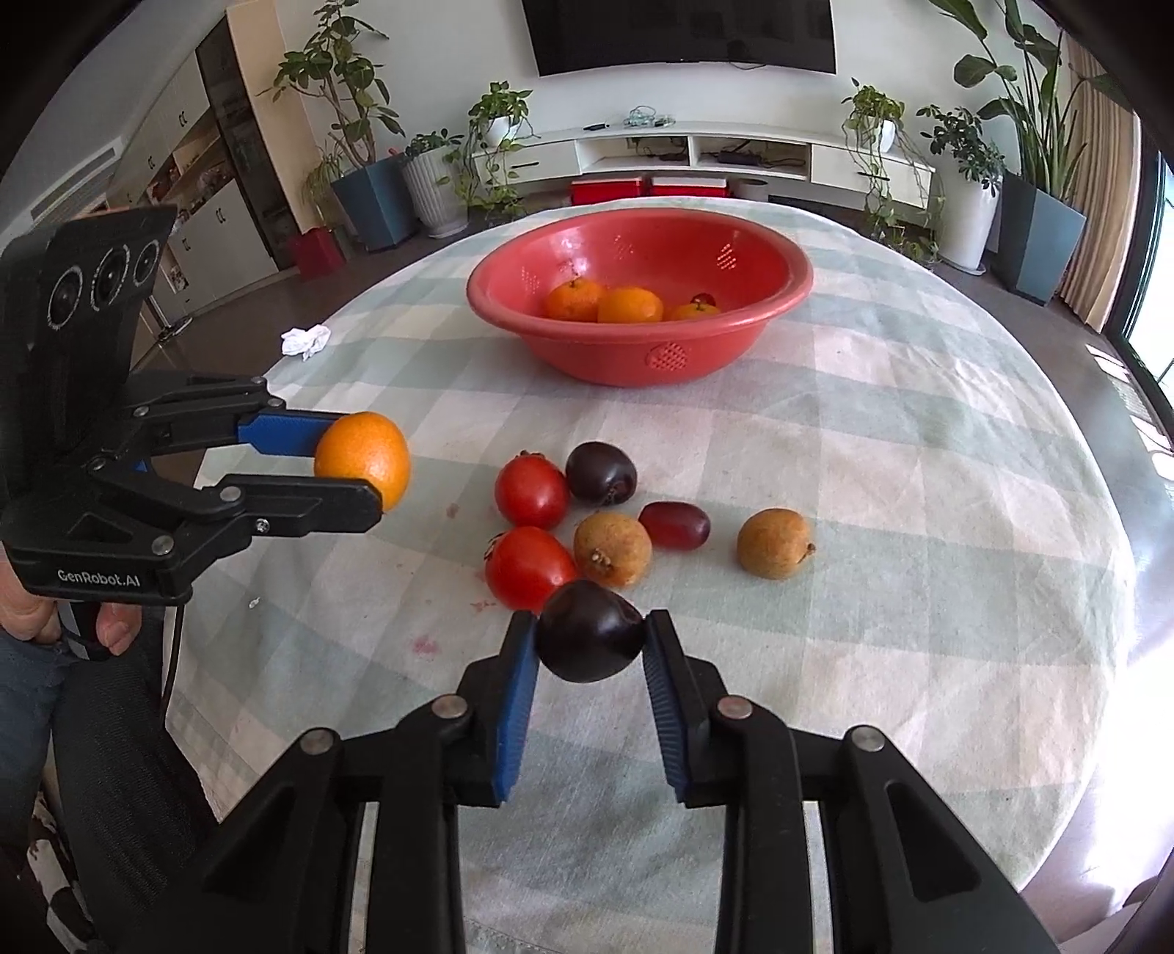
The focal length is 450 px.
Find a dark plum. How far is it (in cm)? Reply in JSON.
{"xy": [588, 634], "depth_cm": 10.6}
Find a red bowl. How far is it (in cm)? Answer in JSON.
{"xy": [679, 253], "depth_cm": 28.1}
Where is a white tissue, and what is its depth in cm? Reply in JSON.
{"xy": [307, 343], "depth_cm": 33.1}
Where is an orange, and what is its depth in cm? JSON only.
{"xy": [365, 445], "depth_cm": 13.4}
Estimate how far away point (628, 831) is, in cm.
11.2
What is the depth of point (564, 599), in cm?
11.3
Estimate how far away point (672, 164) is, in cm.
150.0
